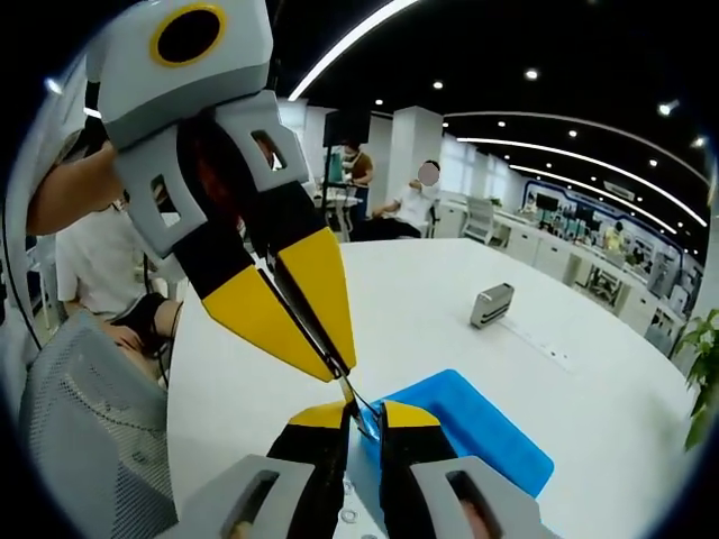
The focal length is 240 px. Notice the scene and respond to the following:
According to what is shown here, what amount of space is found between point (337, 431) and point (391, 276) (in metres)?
0.531

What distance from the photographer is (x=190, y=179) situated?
0.065 m

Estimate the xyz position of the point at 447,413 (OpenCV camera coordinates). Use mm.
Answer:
(99, 152, 236)

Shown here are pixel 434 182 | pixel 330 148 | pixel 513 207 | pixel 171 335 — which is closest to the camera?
pixel 171 335

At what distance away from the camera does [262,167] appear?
2.96 inches

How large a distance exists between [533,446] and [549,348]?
0.309 meters

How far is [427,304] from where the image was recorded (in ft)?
1.590

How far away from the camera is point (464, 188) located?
4.706 m

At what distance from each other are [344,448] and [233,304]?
6.1 centimetres

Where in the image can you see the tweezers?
[357, 408]

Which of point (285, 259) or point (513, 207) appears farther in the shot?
point (513, 207)

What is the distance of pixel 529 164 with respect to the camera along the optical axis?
4.384m

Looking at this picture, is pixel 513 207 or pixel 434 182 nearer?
pixel 434 182

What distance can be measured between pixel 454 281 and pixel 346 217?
184.8cm

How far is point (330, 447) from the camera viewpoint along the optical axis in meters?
0.065

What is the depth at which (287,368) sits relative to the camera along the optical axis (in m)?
0.293

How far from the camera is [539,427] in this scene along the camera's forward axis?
207 mm

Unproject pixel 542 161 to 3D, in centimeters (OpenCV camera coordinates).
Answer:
(428.1, -294.9, 387.3)
